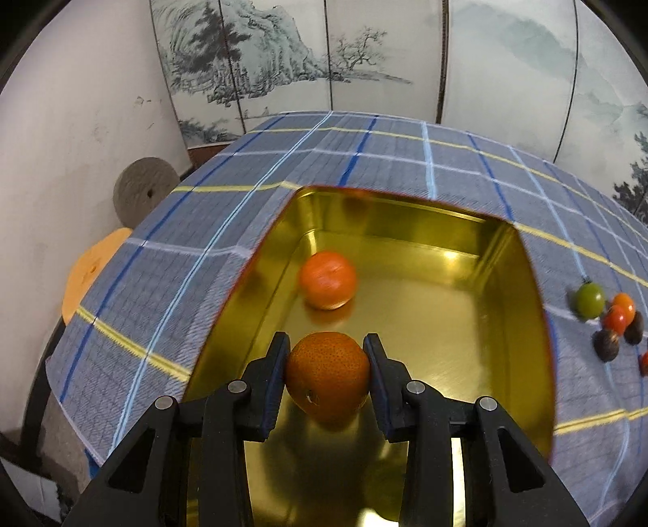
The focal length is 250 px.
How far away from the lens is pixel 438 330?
159 millimetres

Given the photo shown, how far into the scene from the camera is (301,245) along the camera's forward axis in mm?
209

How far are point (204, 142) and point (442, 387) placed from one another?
1.69 metres

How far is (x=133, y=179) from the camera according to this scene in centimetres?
101.3

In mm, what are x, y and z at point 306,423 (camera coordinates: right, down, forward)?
(-11, 87, 127)

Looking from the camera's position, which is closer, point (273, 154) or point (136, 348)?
point (136, 348)

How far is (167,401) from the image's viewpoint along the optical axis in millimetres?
62

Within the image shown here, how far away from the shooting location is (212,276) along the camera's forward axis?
20.1cm

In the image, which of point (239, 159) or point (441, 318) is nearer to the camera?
point (441, 318)

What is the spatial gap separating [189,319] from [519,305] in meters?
0.24

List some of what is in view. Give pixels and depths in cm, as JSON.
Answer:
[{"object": "gold tin", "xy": [506, 251], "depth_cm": 16.1}, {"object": "checked tablecloth", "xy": [182, 251], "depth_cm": 22.5}, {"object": "mandarin", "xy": [327, 374], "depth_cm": 8.9}]

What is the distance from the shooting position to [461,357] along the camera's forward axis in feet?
0.47

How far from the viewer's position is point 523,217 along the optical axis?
0.23 m

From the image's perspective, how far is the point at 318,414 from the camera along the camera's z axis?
0.09 metres

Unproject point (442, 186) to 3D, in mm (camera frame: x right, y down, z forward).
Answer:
(145, -109, 272)

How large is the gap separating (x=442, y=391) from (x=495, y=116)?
916 mm

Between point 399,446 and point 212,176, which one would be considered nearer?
point 399,446

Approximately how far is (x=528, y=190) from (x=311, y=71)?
1.01 m
